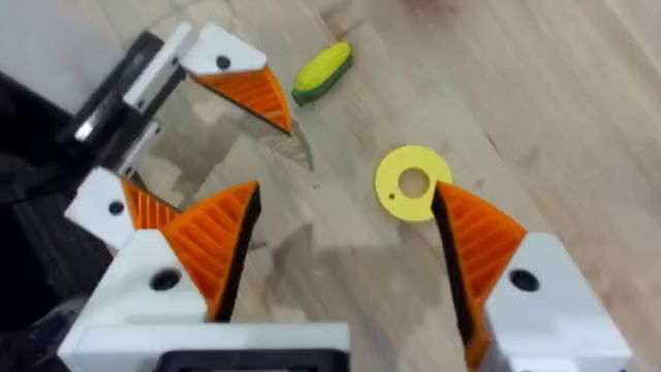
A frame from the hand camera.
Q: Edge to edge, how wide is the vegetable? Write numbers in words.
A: thirty-nine millimetres
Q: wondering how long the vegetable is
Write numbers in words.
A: ninety-four millimetres
